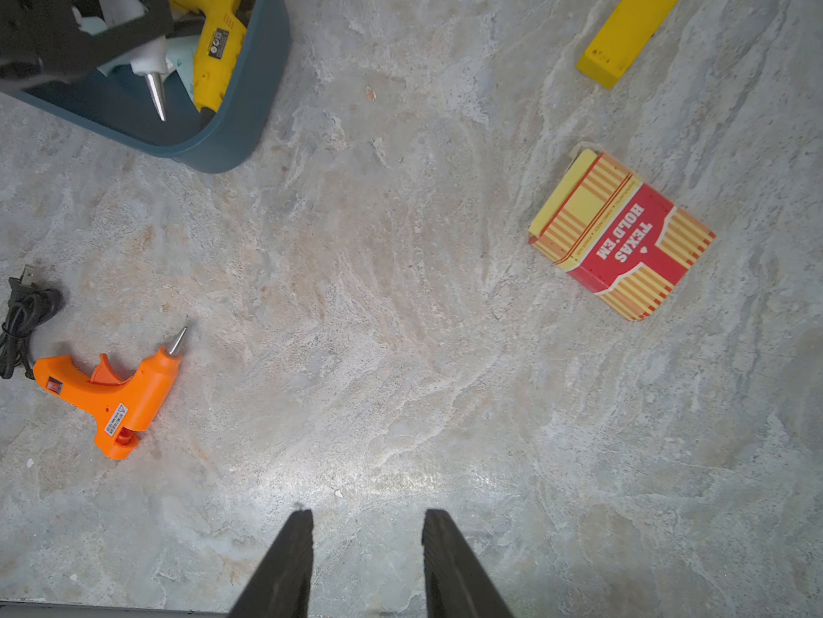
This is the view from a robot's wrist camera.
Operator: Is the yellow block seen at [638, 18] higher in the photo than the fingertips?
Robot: Yes
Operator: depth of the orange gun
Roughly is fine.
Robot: 30 centimetres
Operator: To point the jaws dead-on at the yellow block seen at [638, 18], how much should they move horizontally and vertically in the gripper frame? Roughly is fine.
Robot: Right: 18 centimetres, up: 16 centimetres
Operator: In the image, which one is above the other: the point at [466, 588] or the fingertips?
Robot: The fingertips
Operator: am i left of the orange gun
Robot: No
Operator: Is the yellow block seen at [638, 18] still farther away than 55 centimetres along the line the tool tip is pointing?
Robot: No
